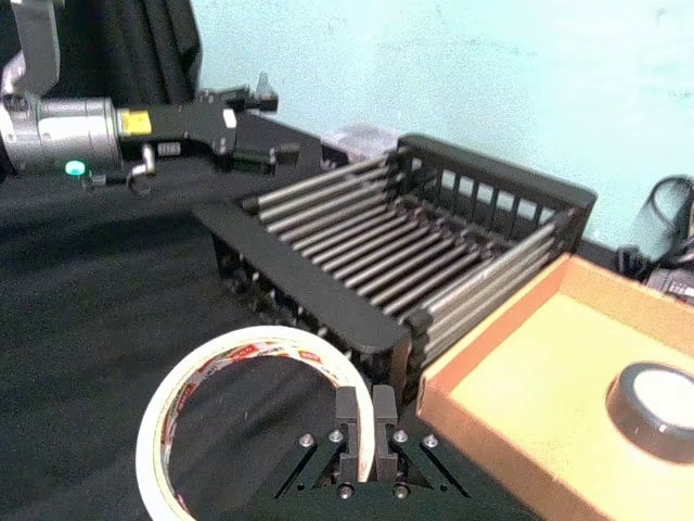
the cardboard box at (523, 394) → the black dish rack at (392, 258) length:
171mm.
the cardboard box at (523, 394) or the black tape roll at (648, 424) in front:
The black tape roll.
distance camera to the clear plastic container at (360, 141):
582mm.
